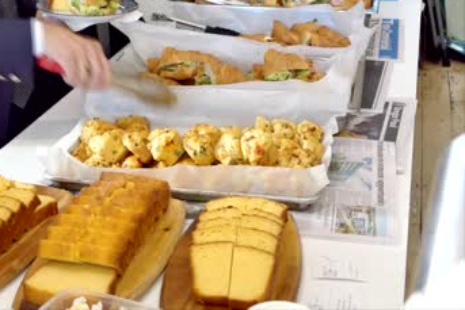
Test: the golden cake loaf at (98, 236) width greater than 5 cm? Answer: Yes.
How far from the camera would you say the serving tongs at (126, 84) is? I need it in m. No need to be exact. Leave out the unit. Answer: 2.20
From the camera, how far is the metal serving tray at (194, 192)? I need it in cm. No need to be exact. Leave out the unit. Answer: 204
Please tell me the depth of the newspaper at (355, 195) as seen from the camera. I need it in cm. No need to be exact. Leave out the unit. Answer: 204
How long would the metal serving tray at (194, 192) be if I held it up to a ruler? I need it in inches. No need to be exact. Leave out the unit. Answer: 17
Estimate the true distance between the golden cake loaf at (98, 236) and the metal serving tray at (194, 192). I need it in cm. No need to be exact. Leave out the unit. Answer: 27
